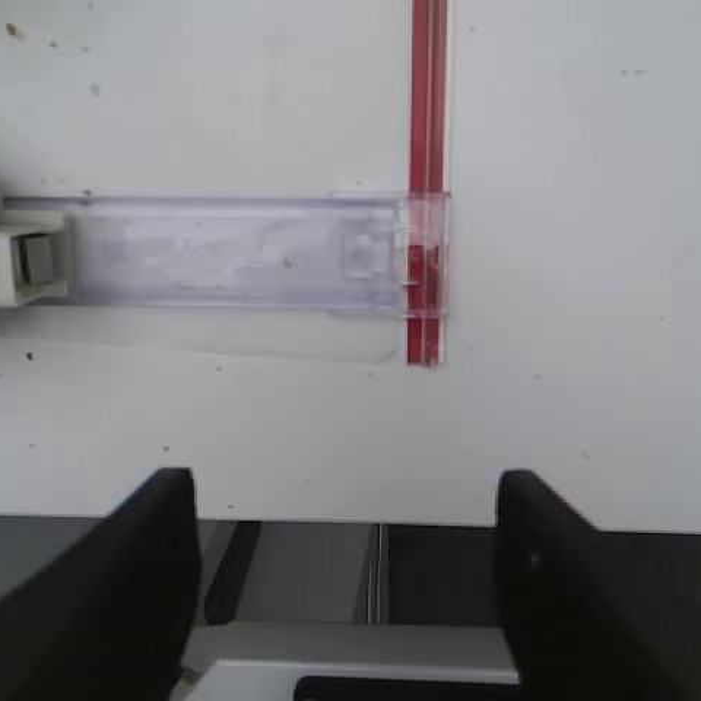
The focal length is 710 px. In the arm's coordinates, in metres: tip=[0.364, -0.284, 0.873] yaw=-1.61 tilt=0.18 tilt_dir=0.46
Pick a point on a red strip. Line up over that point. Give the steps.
Red strip: at (424, 292)
Where the gripper would land: (375, 353)
Gap right in the picture ≈ 0.015 m
Gap up in the picture ≈ 0.021 m
Picture right, in the arm's axes = (cos(yaw), sin(yaw)) = (cos(-1.61), sin(-1.61)) = (-0.039, -0.999)
Picture up, in the arm's axes = (-sin(yaw), cos(yaw)) = (0.999, -0.039)
Move = gap right × picture right + gap up × picture up = 0.015 × (-0.039, -0.999) + 0.021 × (0.999, -0.039) = (0.020, -0.016) m
Goal = tip + move = (0.364, -0.284) + (0.020, -0.016) = (0.384, -0.300) m
Length of the move = √(0.020² + (-0.016)²) = 0.026 m
Lined up before the move (within 0.02 m)? 0.026 ≥ 0.02, so no
